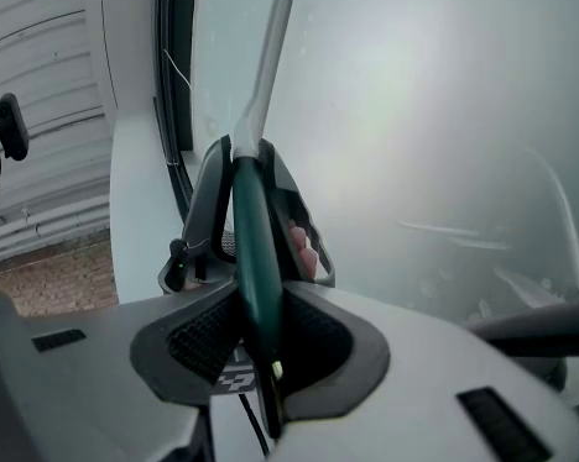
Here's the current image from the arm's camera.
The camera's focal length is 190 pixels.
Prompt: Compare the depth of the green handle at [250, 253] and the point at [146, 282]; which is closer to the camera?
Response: the green handle at [250, 253]

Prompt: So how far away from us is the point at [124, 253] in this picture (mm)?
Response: Close to 448mm.

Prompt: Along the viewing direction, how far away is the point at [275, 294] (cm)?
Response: Estimated at 9.5cm.

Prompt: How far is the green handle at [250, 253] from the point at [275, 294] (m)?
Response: 0.025m

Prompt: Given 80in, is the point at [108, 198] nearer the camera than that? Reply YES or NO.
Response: YES

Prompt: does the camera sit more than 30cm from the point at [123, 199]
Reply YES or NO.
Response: YES

